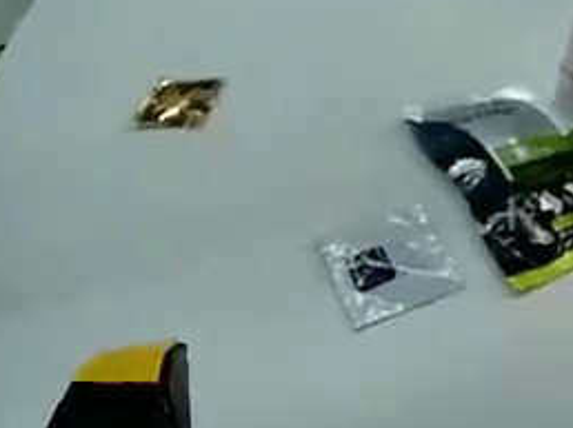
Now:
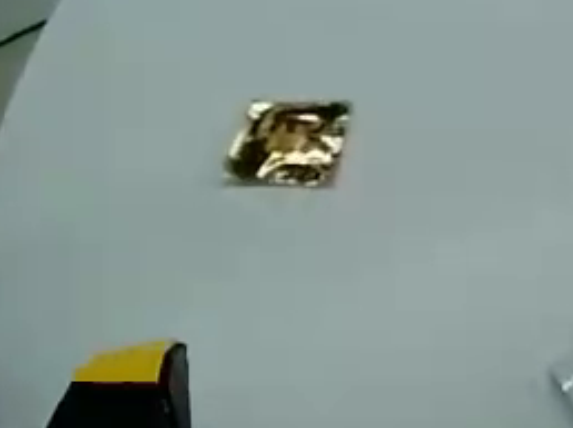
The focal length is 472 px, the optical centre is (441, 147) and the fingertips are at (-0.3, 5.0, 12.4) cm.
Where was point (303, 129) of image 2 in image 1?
[190, 95]
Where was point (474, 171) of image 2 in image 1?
[299, 119]
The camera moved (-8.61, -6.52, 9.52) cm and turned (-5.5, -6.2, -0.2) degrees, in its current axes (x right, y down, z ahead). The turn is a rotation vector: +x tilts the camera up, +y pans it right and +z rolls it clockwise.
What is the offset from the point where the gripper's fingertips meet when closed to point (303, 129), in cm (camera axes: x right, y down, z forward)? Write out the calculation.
In image 1: (190, 95)
Lens distortion: too large to triangulate
Depth ≈ 25.9 cm
Right of the camera ≈ -7.8 cm
Down from the camera ≈ -1.0 cm
From the fingertips = (right, down, depth) - fingertips = (-7.8, -1.0, 25.9) - (-0.3, 5.0, 12.4) = (-7.5, -6.0, 13.5) cm
Would the fingertips close on that exact spot? no
